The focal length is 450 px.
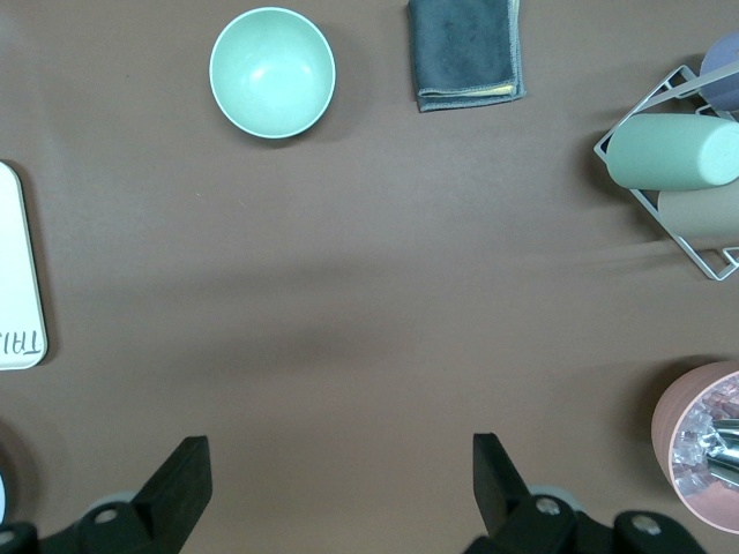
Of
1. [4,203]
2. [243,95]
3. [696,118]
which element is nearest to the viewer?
[696,118]

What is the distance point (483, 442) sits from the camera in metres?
0.140

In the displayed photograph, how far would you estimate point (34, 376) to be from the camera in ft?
1.938

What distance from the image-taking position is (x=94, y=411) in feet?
1.955

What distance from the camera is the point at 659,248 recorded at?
55.0 centimetres

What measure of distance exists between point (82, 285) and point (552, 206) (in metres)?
0.604

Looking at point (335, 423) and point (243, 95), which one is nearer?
point (243, 95)

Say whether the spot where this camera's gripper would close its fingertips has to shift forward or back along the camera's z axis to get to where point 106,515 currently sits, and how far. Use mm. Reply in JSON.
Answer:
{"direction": "back", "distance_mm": 61}

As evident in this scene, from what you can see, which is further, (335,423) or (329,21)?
(335,423)

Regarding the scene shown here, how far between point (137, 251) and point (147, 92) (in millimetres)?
194

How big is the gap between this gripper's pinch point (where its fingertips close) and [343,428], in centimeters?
45.0

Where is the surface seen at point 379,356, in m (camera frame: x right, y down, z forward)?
(0.009, 0.099, 0.577)

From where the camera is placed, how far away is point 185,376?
0.586 meters

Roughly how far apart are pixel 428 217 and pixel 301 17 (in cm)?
26.3

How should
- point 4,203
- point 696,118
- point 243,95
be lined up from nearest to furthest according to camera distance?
point 696,118
point 243,95
point 4,203

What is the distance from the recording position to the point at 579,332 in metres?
0.567

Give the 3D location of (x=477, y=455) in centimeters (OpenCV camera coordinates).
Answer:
(3.4, 5.6, 14.2)

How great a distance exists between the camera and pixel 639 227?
54.7cm

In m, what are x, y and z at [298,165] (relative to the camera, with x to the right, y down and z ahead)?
(-0.090, -0.138, 0.545)

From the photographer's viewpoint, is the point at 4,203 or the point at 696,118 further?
the point at 4,203

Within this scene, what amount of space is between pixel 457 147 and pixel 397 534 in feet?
1.711

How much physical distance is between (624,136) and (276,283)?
42.6 cm

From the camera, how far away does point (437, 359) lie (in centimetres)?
57.6

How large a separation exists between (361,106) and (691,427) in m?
0.541

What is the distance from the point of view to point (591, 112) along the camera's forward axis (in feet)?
1.737

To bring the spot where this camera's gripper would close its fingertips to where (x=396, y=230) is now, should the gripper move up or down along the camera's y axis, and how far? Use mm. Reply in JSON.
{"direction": "up", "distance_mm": 120}

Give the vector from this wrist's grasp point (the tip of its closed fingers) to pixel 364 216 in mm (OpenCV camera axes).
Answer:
(1, -137, 389)
